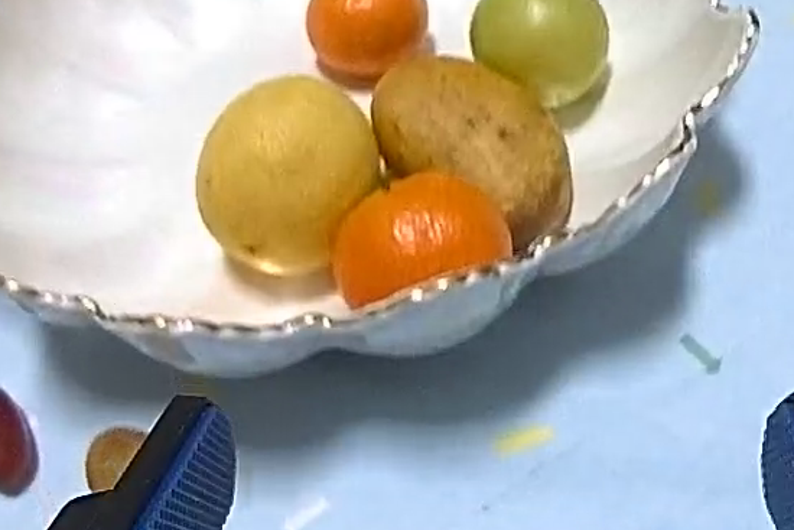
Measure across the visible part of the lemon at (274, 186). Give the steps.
Real size ≈ 5.6 cm
Opposite edges: (232, 255), (335, 88)
Size in the image = √((335 − 232)² + (255 − 88)²) = 196 px
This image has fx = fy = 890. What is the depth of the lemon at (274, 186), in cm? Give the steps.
Depth = focal length × real size / size in the image = 890 × 5.6 / 196 = 25.4 cm
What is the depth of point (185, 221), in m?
0.287
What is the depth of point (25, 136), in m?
0.288
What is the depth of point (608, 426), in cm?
23.7
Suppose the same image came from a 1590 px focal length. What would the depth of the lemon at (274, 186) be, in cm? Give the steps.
Depth = focal length × real size / size in the image = 1590 × 5.6 / 196 = 45.4 cm
